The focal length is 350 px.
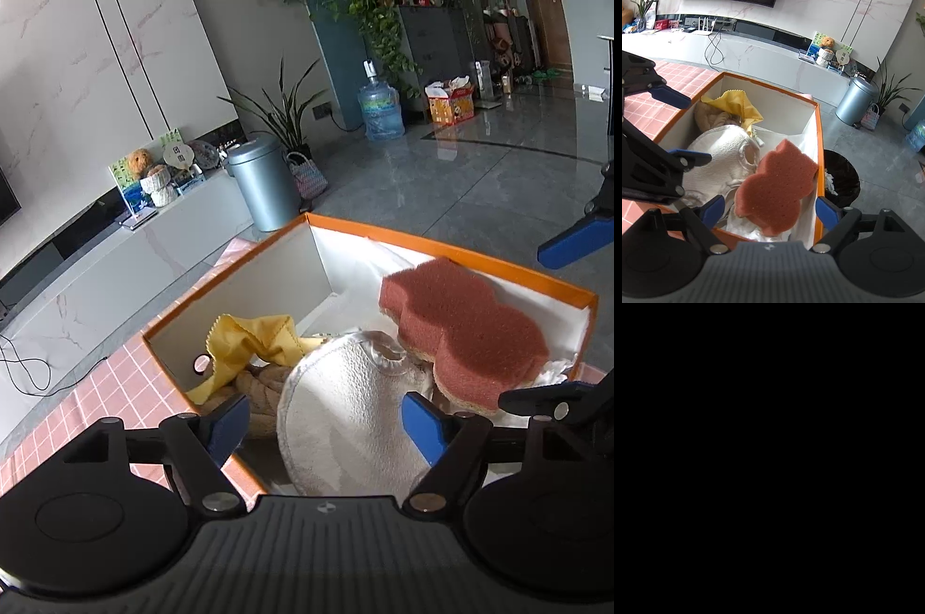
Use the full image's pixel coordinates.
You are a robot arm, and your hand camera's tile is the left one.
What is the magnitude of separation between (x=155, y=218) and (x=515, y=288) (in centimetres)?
144.9

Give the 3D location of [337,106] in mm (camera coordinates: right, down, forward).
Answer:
(188, -1343, 2088)

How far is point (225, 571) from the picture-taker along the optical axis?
0.144 ft

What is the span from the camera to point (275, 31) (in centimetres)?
160.7

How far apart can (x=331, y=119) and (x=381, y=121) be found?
1.101 ft

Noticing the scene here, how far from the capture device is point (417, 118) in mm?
2282

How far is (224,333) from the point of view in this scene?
0.845ft

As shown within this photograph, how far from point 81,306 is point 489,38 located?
479.4 cm

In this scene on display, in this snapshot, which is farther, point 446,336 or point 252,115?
point 252,115

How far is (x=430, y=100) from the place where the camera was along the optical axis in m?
2.12

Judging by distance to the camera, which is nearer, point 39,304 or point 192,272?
point 39,304

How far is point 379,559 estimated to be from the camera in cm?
4.6

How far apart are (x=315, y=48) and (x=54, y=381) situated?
2.35 metres

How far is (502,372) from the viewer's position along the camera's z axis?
0.17 meters

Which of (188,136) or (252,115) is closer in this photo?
(188,136)

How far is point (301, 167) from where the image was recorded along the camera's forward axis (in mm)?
1643

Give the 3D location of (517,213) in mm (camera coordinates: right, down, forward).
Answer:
(783, -355, 1117)
